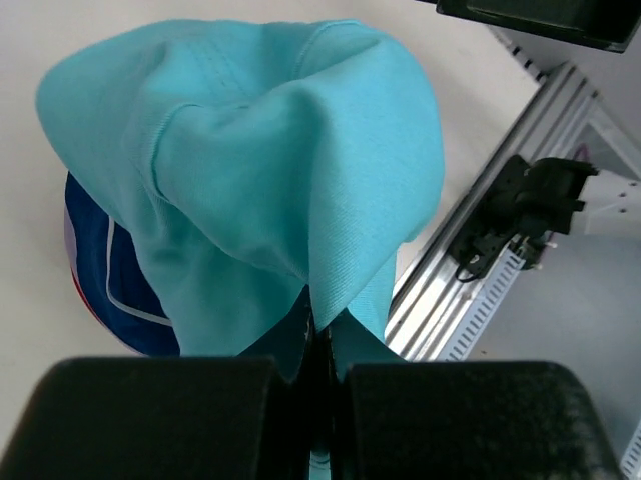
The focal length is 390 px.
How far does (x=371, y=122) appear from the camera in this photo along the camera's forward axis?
0.384 ft

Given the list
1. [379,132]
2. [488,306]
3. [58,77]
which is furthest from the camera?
[488,306]

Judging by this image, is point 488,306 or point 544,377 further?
point 488,306

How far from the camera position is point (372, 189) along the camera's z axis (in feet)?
0.367

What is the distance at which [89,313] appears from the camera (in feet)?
1.416

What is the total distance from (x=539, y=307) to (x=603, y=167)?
278 millimetres

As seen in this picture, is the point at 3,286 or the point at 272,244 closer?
the point at 272,244

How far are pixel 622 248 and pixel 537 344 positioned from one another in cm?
24.4

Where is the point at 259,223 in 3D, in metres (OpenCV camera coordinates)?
(-0.021, -0.006, 0.129)

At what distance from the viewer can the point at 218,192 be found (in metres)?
0.128

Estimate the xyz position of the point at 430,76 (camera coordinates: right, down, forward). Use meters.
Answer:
(0.160, -0.252, 0.586)

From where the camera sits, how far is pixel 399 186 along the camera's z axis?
0.119 meters

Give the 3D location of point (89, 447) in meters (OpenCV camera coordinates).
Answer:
(-0.018, 0.016, 0.030)

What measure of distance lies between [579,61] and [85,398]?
82.2 centimetres

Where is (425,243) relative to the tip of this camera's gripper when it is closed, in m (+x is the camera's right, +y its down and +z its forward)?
(0.147, -0.017, 0.411)

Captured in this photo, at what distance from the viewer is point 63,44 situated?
449mm

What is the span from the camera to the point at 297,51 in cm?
13.8

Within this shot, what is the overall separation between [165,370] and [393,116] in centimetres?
10.8

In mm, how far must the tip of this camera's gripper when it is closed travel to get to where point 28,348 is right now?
420

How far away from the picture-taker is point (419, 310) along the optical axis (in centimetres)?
54.7

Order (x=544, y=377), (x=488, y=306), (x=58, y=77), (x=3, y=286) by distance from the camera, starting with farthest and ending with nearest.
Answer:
(x=488, y=306) → (x=3, y=286) → (x=58, y=77) → (x=544, y=377)

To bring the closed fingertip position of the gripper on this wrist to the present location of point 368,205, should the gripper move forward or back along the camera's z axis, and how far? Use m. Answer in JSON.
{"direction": "back", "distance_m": 0.040}

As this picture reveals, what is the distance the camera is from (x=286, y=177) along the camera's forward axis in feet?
0.405

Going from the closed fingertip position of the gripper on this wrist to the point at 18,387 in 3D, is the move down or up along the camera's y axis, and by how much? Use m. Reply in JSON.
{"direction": "down", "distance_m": 0.134}

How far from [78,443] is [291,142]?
0.331 feet

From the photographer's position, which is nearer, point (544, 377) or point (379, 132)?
point (544, 377)

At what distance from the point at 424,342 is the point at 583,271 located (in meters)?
0.315
